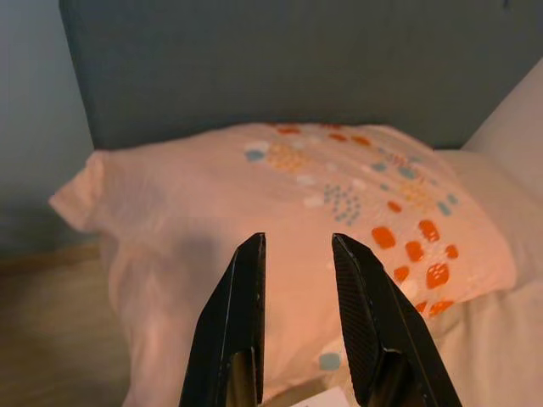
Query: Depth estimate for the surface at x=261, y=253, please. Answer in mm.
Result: 97
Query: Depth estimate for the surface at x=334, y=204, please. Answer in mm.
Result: 431
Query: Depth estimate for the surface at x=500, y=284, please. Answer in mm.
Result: 539
